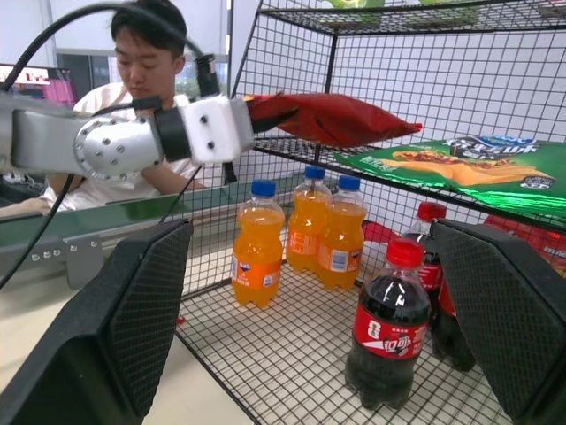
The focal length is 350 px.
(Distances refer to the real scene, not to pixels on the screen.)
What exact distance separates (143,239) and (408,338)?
28.3cm

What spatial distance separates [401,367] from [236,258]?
21.9cm

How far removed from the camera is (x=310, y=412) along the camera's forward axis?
31.1 centimetres

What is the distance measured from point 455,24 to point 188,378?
466 mm

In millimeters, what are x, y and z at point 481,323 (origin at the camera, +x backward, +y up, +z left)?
(-77, -25, -46)

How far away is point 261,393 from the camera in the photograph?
1.068 feet

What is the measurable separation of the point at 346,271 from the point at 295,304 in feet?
0.279

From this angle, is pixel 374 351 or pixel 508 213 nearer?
pixel 508 213

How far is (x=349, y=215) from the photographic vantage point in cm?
47.0

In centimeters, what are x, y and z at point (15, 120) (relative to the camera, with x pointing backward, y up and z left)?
(-25.1, 6.6, 19.0)

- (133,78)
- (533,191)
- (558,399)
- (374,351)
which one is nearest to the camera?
(558,399)

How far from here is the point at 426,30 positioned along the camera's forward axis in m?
0.423

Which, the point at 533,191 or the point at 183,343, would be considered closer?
the point at 533,191

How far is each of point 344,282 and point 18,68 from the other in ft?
1.412

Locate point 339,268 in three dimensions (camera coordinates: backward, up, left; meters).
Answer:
(-0.482, -0.078, -0.085)

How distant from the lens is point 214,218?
58.5 cm

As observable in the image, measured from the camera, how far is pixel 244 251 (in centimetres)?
42.2

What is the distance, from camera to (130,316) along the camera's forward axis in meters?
0.064

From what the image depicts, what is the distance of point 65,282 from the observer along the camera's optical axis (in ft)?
1.541

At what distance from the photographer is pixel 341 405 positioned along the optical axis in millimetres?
323

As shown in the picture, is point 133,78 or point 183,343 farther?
point 133,78

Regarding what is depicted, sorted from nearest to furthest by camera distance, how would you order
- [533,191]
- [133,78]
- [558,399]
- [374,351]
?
[558,399], [533,191], [374,351], [133,78]

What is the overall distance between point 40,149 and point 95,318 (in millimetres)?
259
